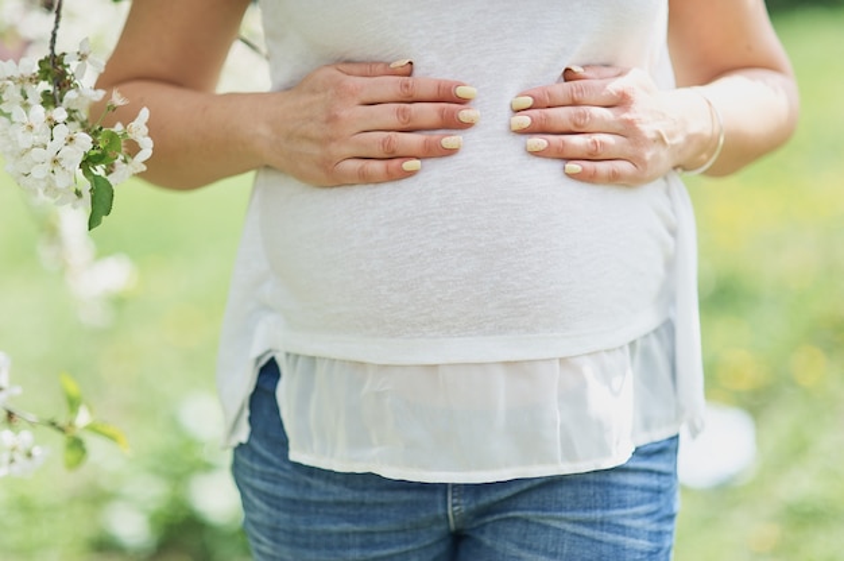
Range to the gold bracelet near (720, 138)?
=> About 138.7 centimeters.
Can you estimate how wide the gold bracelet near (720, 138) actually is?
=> About 5.6 centimeters.
